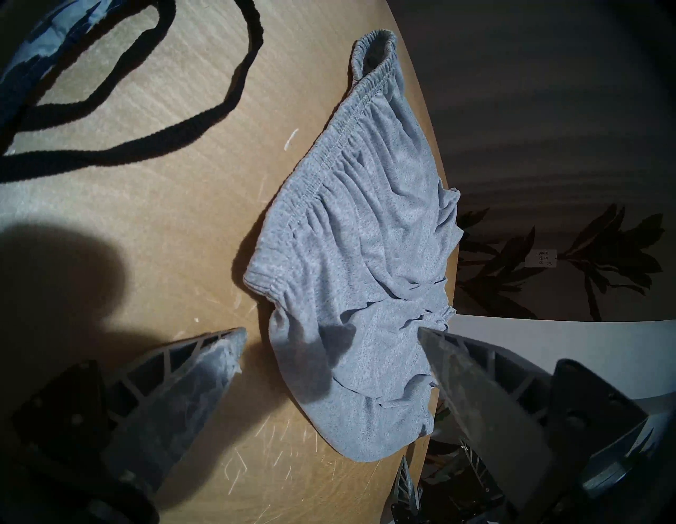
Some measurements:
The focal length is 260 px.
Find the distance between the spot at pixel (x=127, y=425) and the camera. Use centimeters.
about 4.8 cm

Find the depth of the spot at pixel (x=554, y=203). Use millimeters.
about 986 mm

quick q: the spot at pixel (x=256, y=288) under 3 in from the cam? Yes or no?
no

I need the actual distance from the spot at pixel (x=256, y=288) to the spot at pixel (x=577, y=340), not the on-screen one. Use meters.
about 0.815 m

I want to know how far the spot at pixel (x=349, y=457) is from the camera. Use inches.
about 7.6 in

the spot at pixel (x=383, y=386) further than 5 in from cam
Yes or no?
yes

